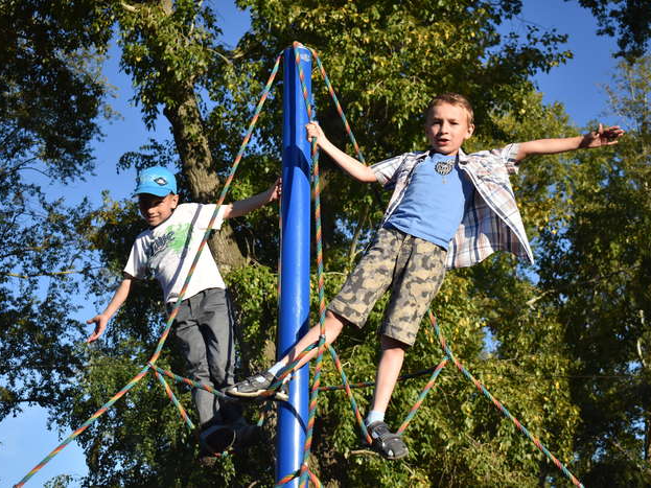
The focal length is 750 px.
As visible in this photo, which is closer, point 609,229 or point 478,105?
point 478,105

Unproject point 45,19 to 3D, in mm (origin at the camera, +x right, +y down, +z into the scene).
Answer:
(-3634, -2916, 9758)

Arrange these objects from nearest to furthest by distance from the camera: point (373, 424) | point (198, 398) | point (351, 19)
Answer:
1. point (373, 424)
2. point (198, 398)
3. point (351, 19)

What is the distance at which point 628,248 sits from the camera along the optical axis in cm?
1243

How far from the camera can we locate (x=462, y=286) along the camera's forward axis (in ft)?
28.5

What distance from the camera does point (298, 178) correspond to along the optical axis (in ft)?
11.1

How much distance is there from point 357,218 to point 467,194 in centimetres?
660

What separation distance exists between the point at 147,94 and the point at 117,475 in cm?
700

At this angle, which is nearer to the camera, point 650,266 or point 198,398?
point 198,398

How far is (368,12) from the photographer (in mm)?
8094

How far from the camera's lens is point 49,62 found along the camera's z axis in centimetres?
1028

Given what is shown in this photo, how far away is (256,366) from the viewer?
7421mm

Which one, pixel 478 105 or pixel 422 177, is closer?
pixel 422 177

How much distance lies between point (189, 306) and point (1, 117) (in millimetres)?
11623

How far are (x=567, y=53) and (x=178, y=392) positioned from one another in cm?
687

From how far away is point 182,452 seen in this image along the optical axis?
1125cm

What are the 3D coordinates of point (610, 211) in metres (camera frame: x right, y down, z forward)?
(4.77, -0.54, 12.40)

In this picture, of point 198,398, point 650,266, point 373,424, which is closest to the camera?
point 373,424

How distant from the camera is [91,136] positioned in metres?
13.7

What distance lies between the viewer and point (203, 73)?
8112 millimetres

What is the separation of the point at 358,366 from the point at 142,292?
17.5 feet

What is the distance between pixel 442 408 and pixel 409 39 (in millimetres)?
4083

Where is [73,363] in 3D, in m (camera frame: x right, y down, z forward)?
(-4.21, 1.99, 12.56)
